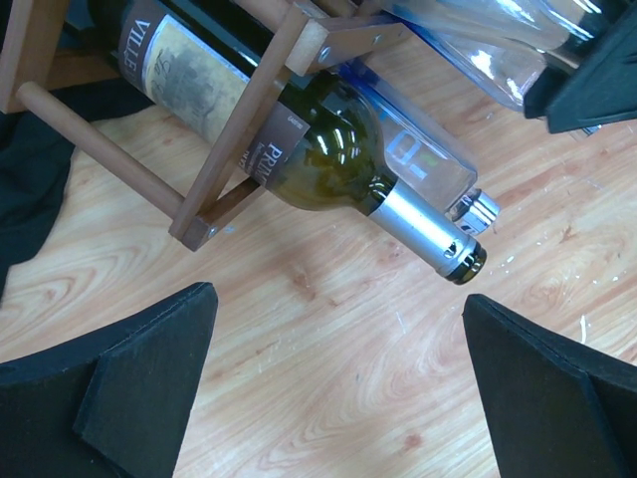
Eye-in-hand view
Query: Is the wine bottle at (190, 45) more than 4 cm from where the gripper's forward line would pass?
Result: yes
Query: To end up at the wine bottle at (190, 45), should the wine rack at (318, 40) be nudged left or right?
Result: left
